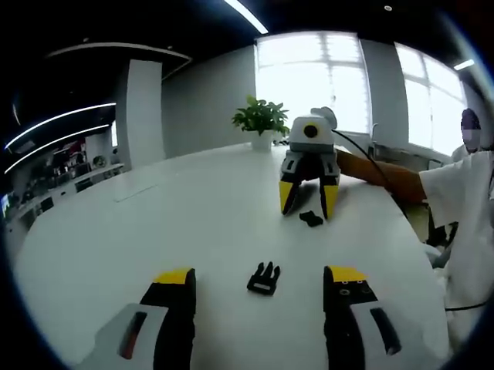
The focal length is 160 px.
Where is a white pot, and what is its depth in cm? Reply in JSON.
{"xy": [261, 142], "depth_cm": 95.4}
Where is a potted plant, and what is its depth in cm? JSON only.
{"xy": [263, 119], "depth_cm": 92.5}
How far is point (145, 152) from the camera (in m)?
2.45
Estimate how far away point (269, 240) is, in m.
0.17
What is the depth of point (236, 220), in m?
0.21
